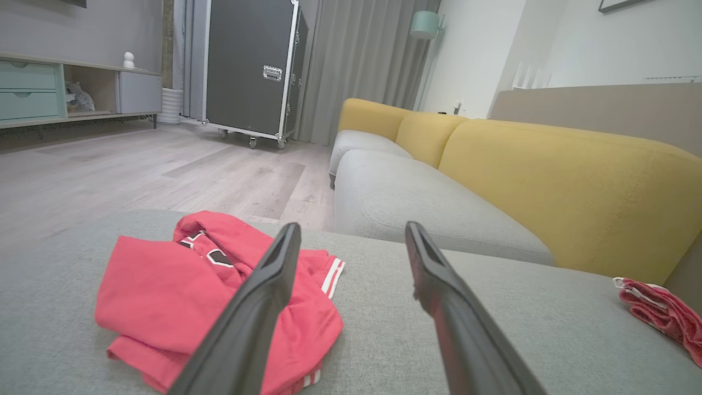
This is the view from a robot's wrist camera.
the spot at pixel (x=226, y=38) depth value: 2.18 m.
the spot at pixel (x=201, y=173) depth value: 1.62 m.
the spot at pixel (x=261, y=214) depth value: 1.29 m.
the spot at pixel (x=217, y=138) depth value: 2.61 m.
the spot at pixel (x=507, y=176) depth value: 1.03 m.
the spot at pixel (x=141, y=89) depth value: 2.13 m.
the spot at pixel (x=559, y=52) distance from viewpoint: 1.61 m.
